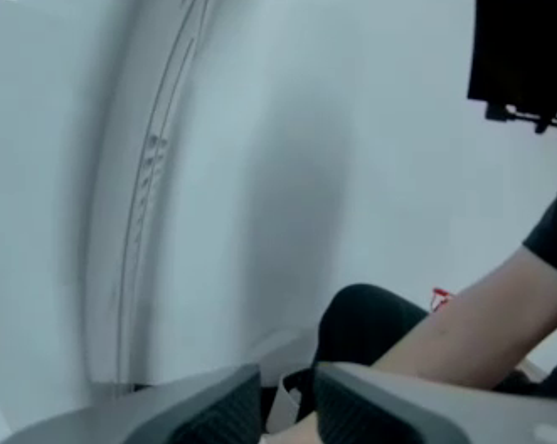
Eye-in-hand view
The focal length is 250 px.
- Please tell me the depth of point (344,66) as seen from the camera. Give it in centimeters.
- ~45.4 centimeters
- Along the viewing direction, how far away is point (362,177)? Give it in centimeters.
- ~52.9 centimeters
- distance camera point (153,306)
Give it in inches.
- ~18.4 inches
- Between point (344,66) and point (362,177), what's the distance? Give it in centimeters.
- ~22.9 centimeters
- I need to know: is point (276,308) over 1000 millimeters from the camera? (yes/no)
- no
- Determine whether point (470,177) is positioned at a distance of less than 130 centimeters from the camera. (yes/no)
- yes
